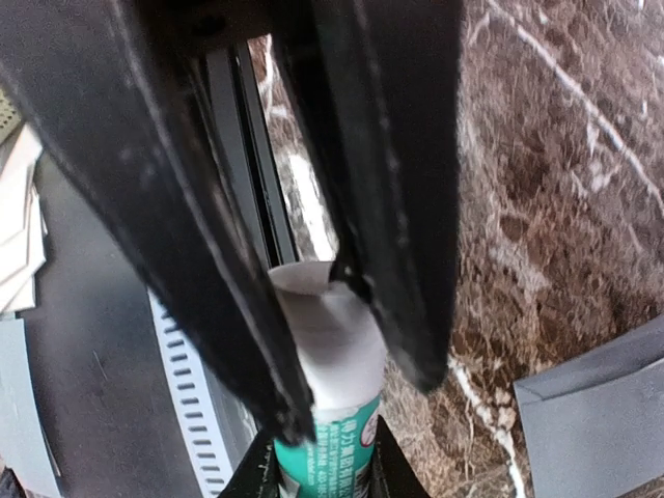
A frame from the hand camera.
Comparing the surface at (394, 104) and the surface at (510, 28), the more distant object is the surface at (510, 28).
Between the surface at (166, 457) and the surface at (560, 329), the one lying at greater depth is the surface at (166, 457).
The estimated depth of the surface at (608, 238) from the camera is 16.1 cm.
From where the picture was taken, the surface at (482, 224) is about 18.7 cm away.
